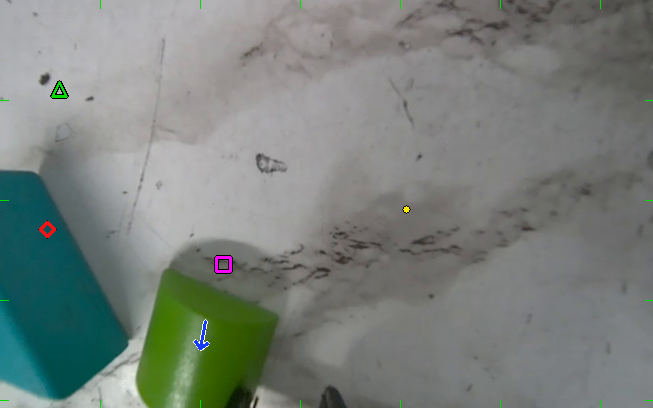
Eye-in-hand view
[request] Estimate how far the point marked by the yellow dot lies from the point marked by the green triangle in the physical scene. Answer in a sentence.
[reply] Taking depth into account, the point marked by the green triangle and the point marked by the yellow dot are 4.2 inches apart.
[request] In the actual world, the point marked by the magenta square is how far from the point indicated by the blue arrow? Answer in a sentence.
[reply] The segment joining the point marked by the magenta square and the point indicated by the blue arrow has a length of 0.9 inches.
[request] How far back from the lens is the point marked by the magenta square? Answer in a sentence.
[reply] The range from the camera to the point marked by the magenta square is 3.9 inches.
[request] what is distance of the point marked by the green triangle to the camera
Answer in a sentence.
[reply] The camera sees the point marked by the green triangle at a depth of 3.9 inches.
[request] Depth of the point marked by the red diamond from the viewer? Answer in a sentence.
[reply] The range from the camera to the point marked by the red diamond is 3.6 inches.
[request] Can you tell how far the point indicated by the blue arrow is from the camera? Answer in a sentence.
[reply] Seen from the camera, the point indicated by the blue arrow lies at a depth of 3.3 inches.
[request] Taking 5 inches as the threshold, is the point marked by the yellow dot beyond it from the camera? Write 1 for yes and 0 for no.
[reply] 0
